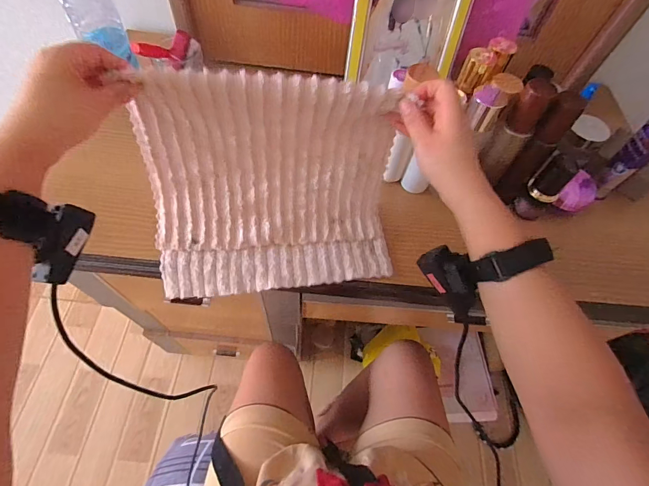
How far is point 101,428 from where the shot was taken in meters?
0.968

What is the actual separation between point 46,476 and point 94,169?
2.938 feet

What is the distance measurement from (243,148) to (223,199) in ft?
0.245

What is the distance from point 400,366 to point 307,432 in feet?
0.657

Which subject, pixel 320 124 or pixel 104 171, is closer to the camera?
pixel 320 124

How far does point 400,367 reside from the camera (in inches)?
25.71

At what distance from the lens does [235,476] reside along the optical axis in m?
0.507

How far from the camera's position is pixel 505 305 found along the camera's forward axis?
0.321 meters

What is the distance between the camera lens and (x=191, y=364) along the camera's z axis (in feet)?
3.514

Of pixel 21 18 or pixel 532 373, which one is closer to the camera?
pixel 532 373

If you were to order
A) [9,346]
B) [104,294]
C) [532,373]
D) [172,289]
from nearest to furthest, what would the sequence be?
[9,346], [532,373], [172,289], [104,294]

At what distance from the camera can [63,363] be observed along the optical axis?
105.2cm

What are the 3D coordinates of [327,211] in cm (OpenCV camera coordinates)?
(0.5, -4.4, 49.5)

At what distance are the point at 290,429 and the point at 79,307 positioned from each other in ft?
2.974

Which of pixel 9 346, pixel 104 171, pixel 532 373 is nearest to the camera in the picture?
pixel 9 346

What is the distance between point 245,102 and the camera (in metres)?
0.360

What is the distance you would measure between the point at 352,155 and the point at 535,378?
308mm

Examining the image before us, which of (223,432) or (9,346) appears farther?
(223,432)

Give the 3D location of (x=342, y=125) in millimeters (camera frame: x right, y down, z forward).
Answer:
(20, -134, 406)

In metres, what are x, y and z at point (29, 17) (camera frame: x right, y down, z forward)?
(-0.642, -0.491, 0.771)

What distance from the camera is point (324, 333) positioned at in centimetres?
110.4

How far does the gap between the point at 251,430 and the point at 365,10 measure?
668mm

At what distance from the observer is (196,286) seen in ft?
1.500
